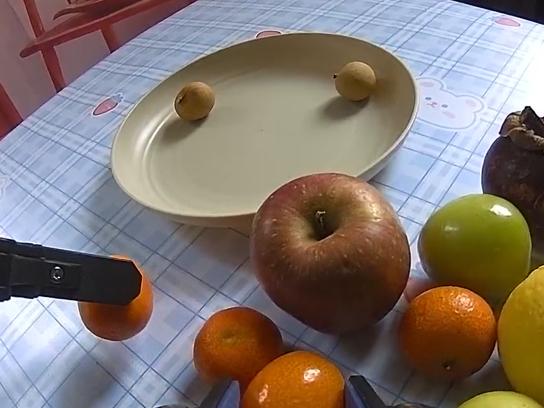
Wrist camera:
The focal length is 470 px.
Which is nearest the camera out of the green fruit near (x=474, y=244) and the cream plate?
The green fruit
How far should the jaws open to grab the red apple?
5.7 centimetres
